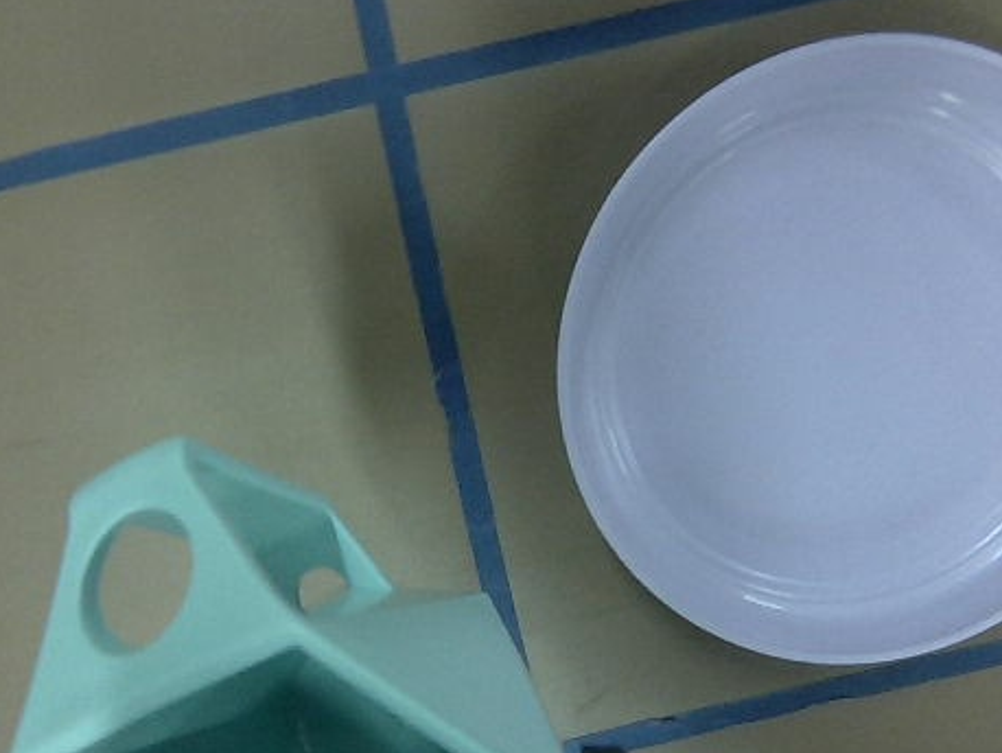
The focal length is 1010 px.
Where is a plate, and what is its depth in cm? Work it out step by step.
Location: (865, 349)
Opposite edges: (866, 36), (866, 662)
Size in the image = 662 − 36 = 626 px
Actual size ≈ 20.0 cm
Distance from the camera = focal length × actual size ÷ size in the image = 1010 × 20.0 ÷ 626 = 32.3 cm
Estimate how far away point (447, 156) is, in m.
0.33
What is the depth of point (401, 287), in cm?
33.9
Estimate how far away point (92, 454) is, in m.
0.35
